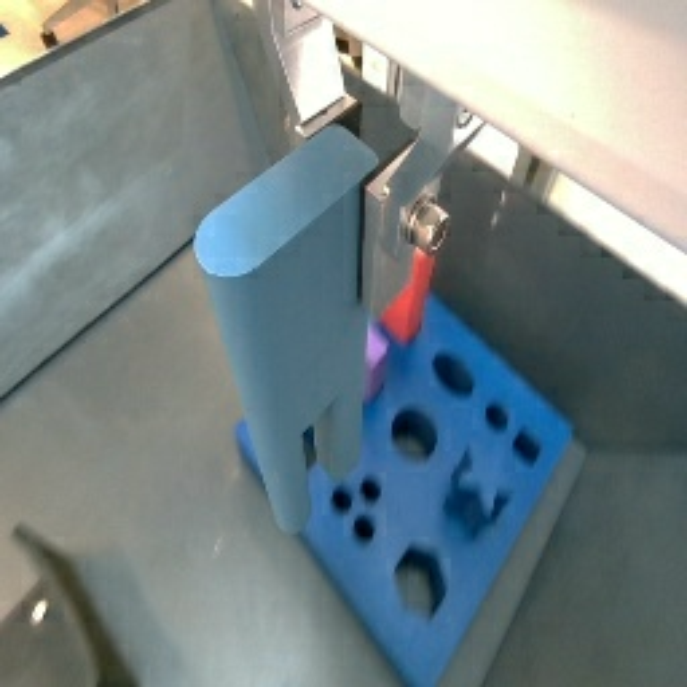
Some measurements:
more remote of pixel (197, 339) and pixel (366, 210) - Pixel (197, 339)
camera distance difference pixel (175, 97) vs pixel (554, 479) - 12 centimeters
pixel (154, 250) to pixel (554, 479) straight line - 50 centimeters
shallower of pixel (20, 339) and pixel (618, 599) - Pixel (618, 599)
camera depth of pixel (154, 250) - 53 centimeters
